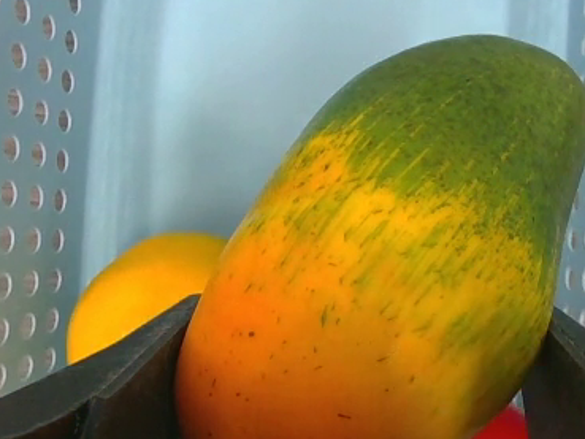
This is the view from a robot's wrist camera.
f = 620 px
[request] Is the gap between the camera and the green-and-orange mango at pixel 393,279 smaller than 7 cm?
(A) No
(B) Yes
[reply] (A)
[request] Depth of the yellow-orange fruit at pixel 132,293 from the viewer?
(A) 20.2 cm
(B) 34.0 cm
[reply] (A)
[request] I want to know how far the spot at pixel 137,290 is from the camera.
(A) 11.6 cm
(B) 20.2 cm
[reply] (B)
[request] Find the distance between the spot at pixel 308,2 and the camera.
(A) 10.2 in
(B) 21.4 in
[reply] (A)
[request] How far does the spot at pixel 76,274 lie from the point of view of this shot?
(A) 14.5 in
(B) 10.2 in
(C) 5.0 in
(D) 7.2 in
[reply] (B)
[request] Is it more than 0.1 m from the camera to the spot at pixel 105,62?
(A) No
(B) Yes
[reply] (B)
